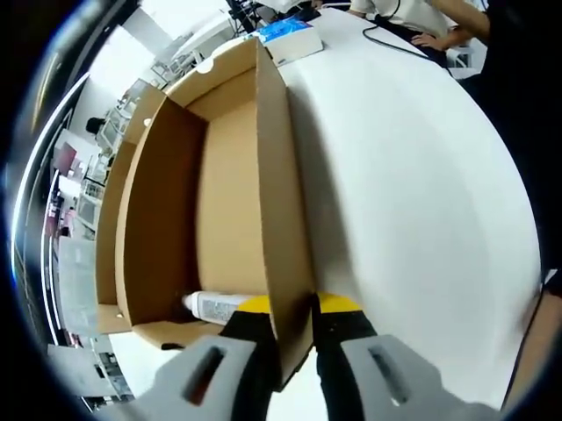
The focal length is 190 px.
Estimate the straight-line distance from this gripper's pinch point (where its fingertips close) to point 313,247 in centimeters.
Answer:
4.3

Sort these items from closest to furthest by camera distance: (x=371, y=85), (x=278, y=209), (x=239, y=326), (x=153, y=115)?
1. (x=239, y=326)
2. (x=278, y=209)
3. (x=371, y=85)
4. (x=153, y=115)

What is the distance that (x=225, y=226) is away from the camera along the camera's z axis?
188mm

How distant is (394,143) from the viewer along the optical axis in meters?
0.15

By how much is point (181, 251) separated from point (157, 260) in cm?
3.6

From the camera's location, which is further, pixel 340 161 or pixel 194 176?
pixel 194 176

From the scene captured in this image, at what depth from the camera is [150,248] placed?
150 millimetres

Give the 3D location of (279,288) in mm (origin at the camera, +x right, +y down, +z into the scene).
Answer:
(-6, 34, 80)

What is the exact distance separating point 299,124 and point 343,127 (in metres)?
0.05

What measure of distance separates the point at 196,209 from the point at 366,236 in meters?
0.20

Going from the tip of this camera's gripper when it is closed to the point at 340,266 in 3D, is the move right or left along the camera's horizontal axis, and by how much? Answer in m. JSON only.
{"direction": "right", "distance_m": 0.042}

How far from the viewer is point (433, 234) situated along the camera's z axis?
122 millimetres

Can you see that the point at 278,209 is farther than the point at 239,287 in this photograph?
No

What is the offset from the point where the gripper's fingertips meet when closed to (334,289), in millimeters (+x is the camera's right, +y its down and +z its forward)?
(37, 13, 17)

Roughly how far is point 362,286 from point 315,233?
0.198 ft

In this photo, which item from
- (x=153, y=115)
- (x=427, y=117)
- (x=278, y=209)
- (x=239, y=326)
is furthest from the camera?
(x=153, y=115)

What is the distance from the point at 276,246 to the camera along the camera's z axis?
8.6 cm

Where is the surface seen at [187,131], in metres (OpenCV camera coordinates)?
(-0.157, -0.122, 0.224)

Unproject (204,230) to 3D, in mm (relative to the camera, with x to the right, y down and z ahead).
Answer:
(-103, 20, 198)

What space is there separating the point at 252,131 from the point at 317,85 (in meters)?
0.11

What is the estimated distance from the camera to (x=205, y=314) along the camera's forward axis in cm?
14.1

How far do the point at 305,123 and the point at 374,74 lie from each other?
0.423 ft

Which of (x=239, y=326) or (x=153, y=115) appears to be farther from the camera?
(x=153, y=115)

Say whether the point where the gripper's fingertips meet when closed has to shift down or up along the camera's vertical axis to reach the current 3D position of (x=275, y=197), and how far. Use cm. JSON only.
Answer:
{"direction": "up", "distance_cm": 5.9}

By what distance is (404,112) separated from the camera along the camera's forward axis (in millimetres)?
154

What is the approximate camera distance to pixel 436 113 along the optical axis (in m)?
0.14

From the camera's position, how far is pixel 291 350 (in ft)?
0.24
